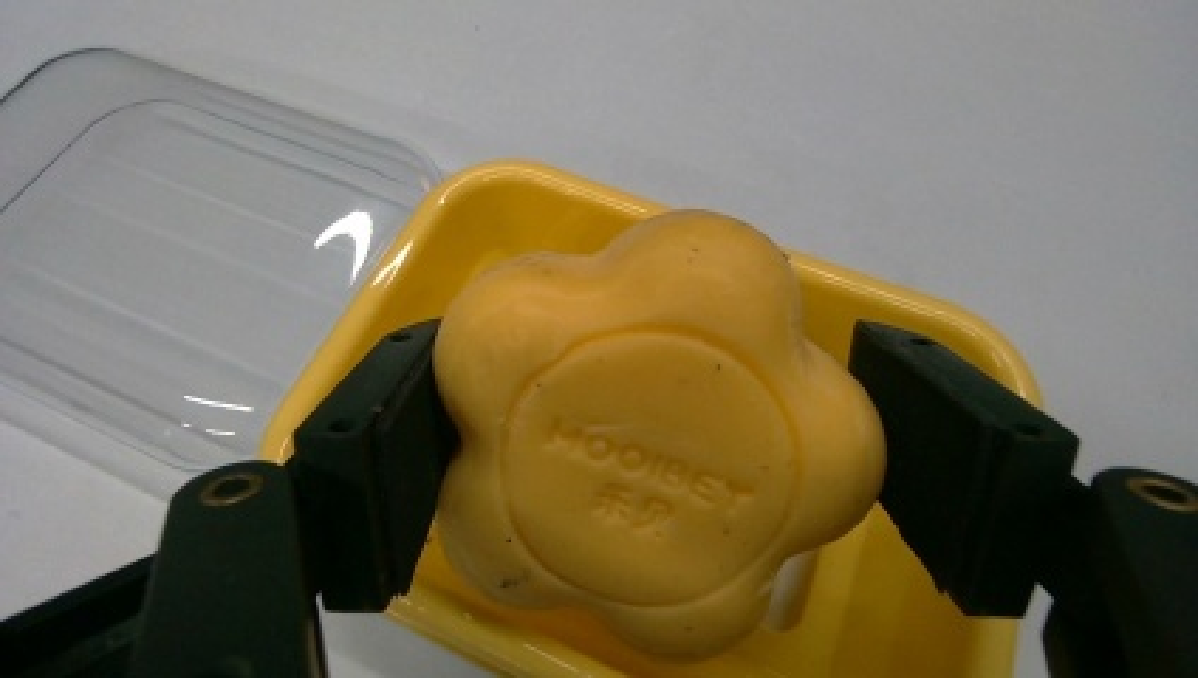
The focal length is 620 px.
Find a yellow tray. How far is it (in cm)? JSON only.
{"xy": [880, 628], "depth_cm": 11.5}
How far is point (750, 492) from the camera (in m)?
0.072
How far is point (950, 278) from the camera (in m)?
0.163
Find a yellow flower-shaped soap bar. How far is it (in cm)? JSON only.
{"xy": [671, 459], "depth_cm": 7.2}
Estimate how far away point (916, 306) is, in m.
0.119
